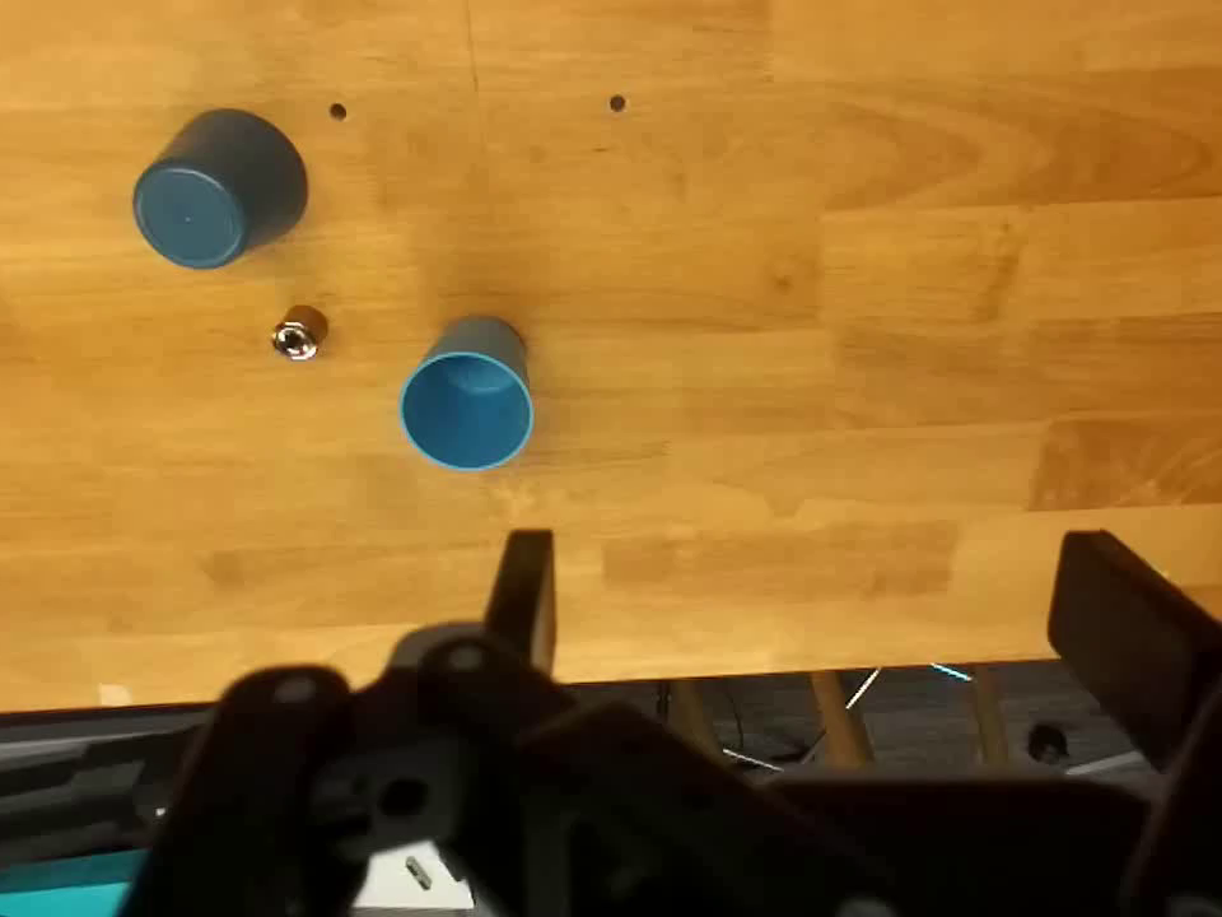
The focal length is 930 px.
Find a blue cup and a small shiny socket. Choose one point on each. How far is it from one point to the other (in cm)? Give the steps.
Blue cup: pixel (463, 403), depth ≈ 60.4 cm
Small shiny socket: pixel (299, 333), depth ≈ 56.8 cm
Gap in the image plane ≈ 10.1 cm
Depth gap = 60.4 - 56.8 = 3.6 cm
Straight-line distance = √(gap in the image plane² + depth gap²) = √(10.1² + 3.6²) = 10.7 cm
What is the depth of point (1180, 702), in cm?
12.7
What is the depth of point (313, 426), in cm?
63.5
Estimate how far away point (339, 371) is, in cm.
61.5
